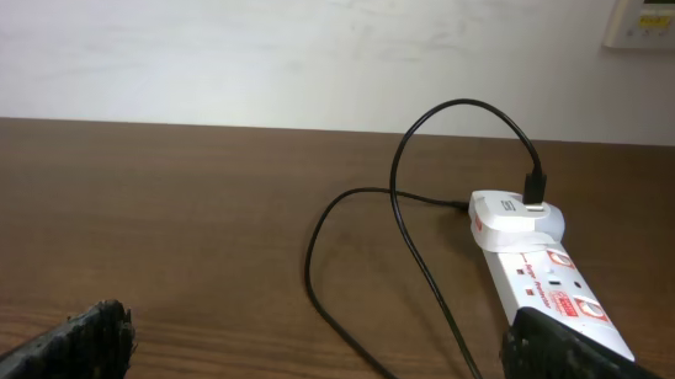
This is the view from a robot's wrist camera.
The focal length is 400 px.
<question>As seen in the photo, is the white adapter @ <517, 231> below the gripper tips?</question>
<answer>No</answer>
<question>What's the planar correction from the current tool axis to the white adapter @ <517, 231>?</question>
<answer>Right 16.1 centimeters and down 10.6 centimeters</answer>
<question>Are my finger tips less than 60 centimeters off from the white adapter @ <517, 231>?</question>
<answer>Yes</answer>
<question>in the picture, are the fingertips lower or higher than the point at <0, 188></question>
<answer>Lower</answer>
